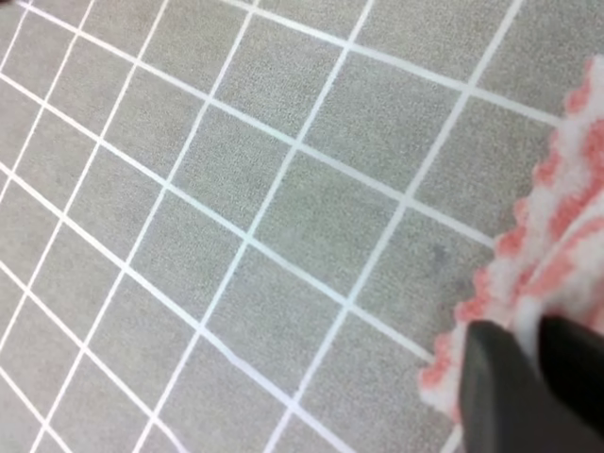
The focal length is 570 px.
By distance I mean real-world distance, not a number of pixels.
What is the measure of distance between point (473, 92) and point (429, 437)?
0.105 metres

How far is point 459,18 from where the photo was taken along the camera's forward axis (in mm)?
186

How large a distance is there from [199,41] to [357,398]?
155 millimetres

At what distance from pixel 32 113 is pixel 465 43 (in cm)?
20.8

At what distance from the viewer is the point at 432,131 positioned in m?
0.184

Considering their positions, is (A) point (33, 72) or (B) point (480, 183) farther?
(A) point (33, 72)

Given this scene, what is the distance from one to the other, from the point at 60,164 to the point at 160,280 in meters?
0.086

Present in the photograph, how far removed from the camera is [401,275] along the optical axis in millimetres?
182

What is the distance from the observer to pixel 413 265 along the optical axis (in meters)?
0.181

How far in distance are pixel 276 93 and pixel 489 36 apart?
76 mm

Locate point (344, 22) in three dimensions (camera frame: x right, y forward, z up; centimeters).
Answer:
(1.9, 20.6, 7.9)

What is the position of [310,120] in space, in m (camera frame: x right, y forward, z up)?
(0.007, 0.207, 0.044)

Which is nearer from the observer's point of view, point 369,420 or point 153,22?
point 369,420

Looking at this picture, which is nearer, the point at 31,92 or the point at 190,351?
the point at 190,351

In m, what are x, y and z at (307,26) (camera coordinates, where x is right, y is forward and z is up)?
(0.006, 0.214, 0.080)

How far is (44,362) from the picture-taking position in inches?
10.19

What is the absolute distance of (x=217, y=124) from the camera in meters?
0.227

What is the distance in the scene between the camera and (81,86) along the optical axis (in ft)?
0.883

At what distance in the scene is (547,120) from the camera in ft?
0.549

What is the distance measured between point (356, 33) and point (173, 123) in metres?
0.084

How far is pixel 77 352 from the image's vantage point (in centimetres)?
24.9
